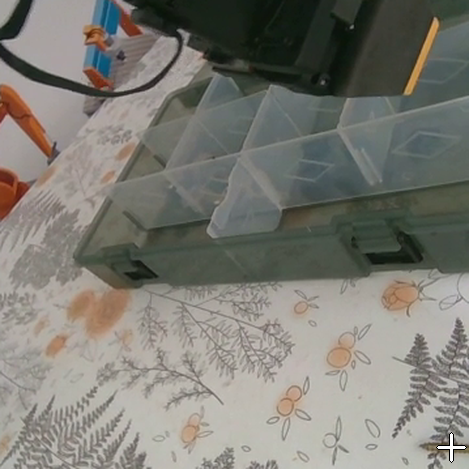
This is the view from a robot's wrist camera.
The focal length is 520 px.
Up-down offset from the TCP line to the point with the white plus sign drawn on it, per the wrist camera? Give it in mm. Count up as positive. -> -100
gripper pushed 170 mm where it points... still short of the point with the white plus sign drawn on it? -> No
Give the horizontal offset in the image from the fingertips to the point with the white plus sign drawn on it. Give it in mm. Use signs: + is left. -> -88
